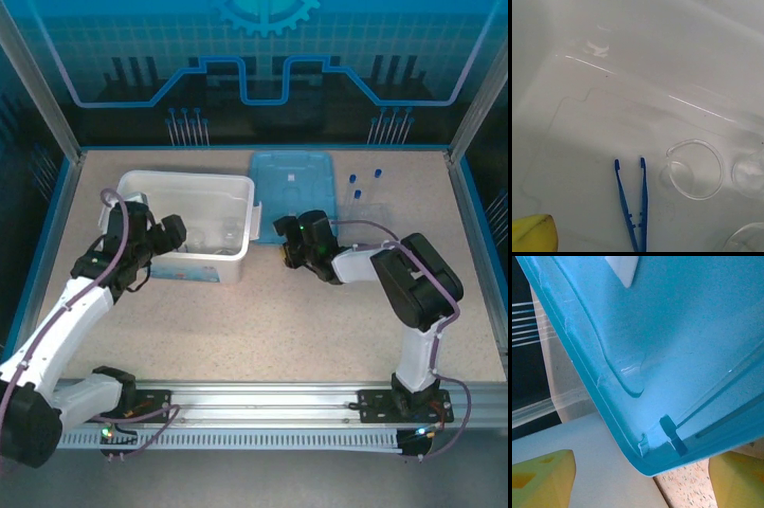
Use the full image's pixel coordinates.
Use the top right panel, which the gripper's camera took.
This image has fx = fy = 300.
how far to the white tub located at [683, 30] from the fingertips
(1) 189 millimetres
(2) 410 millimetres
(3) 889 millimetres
1
